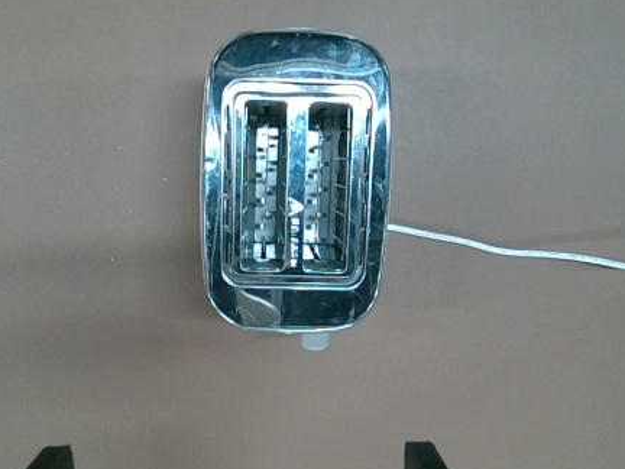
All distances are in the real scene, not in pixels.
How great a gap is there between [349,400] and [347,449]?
63 millimetres

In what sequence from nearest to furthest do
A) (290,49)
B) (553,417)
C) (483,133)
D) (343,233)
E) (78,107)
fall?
(290,49)
(343,233)
(78,107)
(483,133)
(553,417)

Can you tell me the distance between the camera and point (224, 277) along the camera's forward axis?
1.517 ft

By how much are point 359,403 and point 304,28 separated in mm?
437

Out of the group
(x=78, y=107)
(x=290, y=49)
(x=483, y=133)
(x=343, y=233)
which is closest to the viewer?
(x=290, y=49)

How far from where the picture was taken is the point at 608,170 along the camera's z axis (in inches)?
26.19

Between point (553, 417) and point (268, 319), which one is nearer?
point (268, 319)

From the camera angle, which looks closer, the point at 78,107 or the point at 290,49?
the point at 290,49

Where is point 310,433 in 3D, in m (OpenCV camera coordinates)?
(-0.003, 0.241, 0.673)

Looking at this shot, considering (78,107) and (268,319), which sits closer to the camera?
(268,319)

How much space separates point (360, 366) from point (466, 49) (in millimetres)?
380

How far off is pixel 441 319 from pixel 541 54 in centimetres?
31.9

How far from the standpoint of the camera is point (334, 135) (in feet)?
1.556

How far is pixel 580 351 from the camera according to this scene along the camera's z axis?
0.688m

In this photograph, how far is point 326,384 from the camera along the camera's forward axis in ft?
2.189

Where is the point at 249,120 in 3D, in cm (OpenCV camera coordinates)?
(-5.2, -9.3, 46.2)

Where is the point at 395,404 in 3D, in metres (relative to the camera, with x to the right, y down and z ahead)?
(0.100, 0.206, 0.678)

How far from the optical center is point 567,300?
0.679 meters

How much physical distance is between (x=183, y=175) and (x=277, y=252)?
0.673ft

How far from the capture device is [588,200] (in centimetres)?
66.8

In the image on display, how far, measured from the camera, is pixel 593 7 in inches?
25.23

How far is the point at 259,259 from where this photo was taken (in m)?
0.475

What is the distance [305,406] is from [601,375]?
360mm
